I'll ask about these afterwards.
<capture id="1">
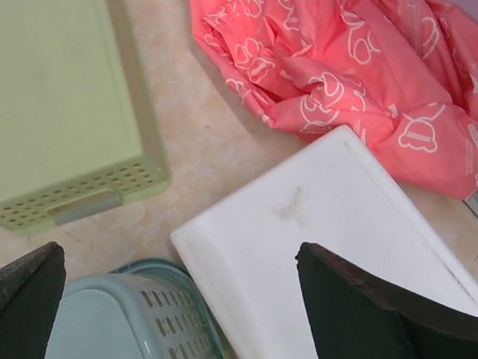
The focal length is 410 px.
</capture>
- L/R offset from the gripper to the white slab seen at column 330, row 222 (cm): right: 12.0
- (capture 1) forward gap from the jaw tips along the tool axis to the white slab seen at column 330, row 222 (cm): 12.4
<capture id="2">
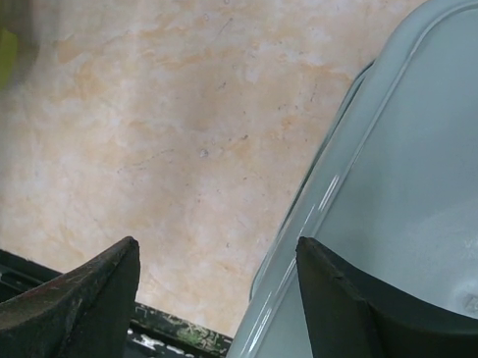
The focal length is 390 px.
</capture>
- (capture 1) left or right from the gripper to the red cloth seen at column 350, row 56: right
